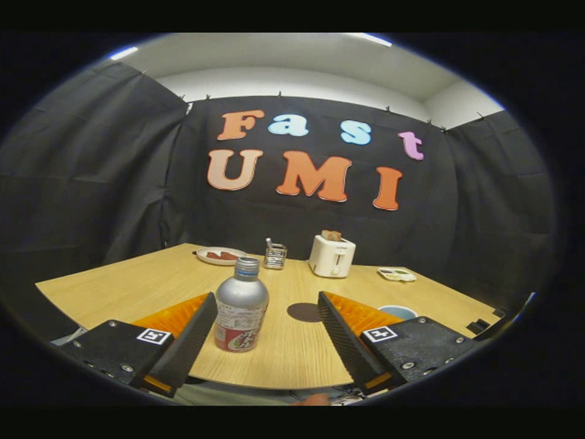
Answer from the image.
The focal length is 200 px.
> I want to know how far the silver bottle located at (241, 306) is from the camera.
approx. 20.8 cm
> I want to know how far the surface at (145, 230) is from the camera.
approx. 87.1 cm
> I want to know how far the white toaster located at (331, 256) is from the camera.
approx. 65.1 cm
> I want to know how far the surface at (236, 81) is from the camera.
approx. 104.1 cm
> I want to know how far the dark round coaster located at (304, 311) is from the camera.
approx. 40.0 cm
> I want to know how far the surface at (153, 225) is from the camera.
approx. 91.4 cm
